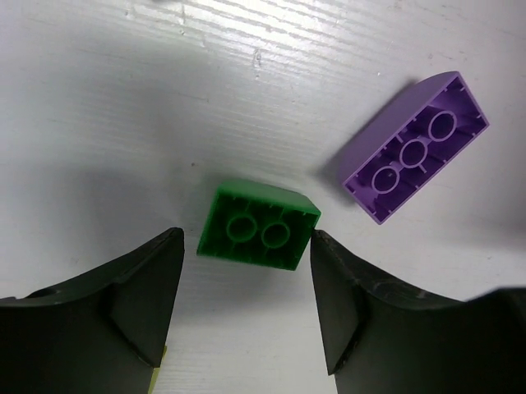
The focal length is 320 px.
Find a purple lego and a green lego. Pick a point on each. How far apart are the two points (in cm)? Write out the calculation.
Purple lego: at (436, 118), depth ≈ 13.9 cm
Green lego: at (260, 223), depth ≈ 13.8 cm
Difference in the image plane ≈ 8.9 cm
Depth difference = 13.9 - 13.8 = 0.1 cm
Total distance = √(difference in the image plane² + depth difference²) = √(8.9² + 0.1²) = 8.9 cm
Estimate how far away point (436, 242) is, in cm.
19.1
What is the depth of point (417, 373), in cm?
5.5
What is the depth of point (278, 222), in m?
0.14
